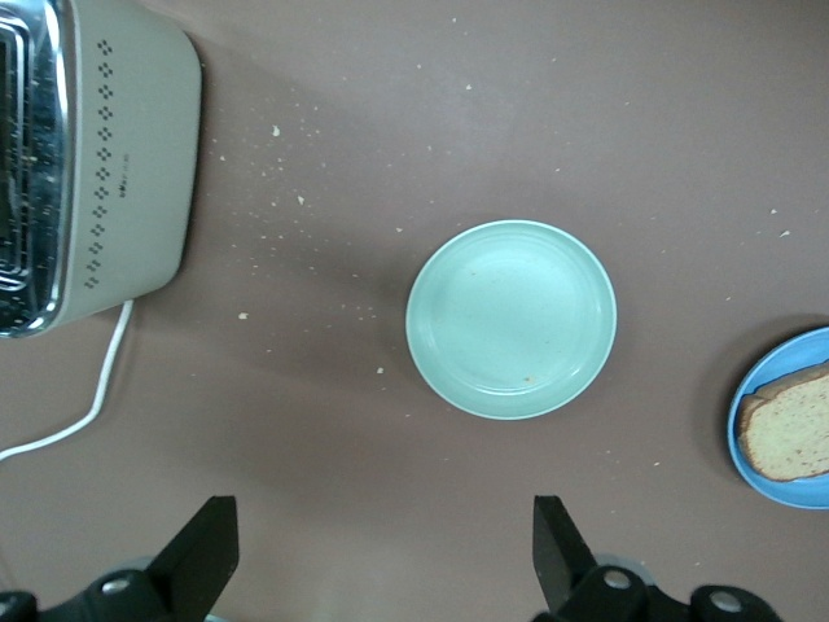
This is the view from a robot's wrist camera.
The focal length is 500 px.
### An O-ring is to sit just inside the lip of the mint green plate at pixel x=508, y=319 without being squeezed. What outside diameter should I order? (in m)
0.189

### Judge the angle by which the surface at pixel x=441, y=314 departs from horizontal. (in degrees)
7

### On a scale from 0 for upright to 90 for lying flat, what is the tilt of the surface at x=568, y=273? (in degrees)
75

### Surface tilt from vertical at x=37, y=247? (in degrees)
84

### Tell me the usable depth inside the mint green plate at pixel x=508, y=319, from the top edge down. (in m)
0.017

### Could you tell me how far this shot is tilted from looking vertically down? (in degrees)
15

